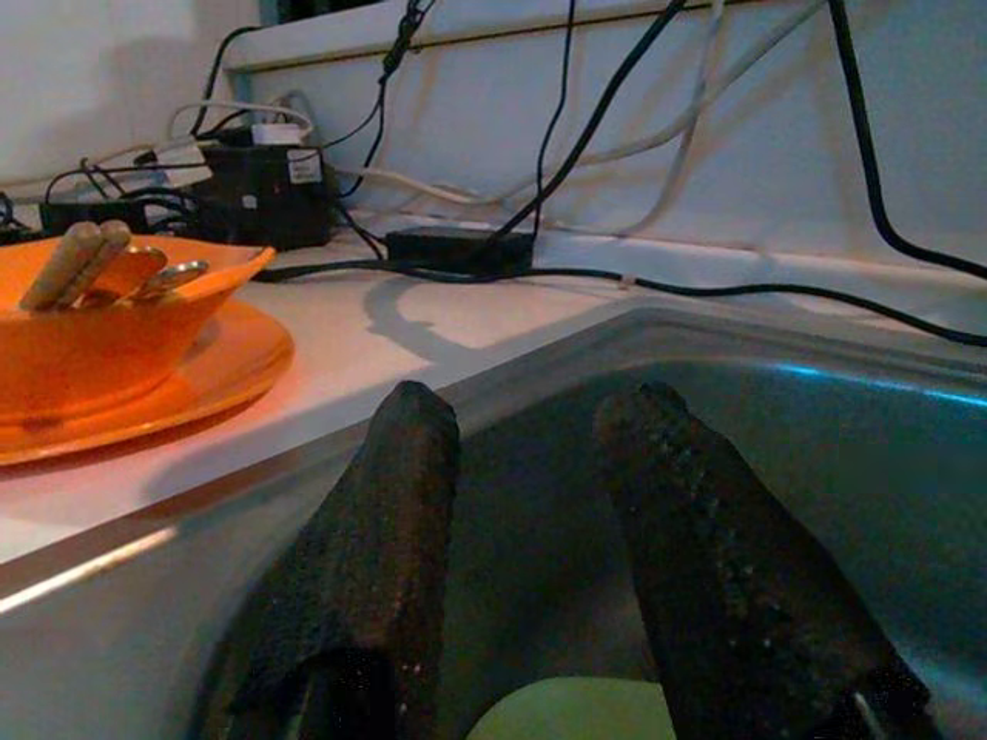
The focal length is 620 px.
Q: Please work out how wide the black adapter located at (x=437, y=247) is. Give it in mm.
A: 39 mm
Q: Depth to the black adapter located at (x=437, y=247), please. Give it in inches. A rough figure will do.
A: 21 in
